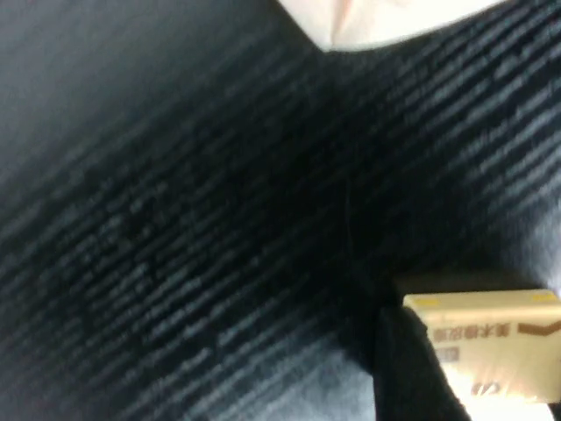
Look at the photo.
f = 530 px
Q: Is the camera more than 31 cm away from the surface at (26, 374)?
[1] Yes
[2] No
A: 2
